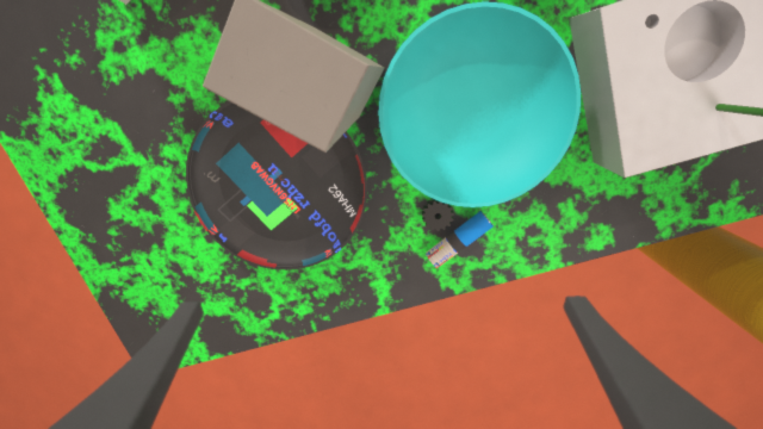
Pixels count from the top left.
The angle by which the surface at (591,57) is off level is 90 deg.
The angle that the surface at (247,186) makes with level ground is 0 deg.
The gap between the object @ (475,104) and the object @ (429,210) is 2cm.
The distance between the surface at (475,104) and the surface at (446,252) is 13cm.
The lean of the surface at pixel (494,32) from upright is 47 deg.
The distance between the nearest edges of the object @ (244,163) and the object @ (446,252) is 7cm.
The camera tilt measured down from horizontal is 71 deg.
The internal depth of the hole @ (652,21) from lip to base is 1cm.
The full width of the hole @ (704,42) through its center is 5cm.
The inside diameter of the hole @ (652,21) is 1cm.
